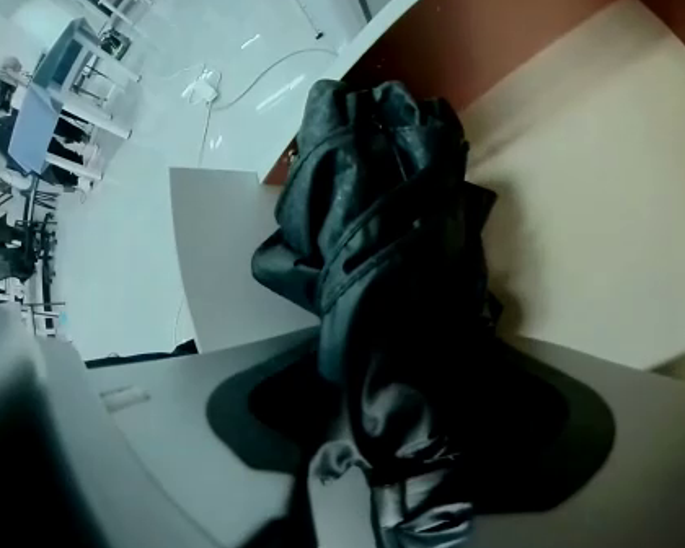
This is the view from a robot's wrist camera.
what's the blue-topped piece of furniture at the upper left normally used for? It looks like a table, normally used for working at or putting things on.
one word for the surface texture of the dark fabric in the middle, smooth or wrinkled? Wrinkled
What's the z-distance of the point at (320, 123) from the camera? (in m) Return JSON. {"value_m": 0.081}
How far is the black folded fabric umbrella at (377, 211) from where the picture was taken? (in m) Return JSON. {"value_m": 0.076}
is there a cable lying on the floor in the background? Yes, a white cable runs across the floor near the top of the view.
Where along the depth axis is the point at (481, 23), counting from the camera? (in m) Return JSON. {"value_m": 0.067}
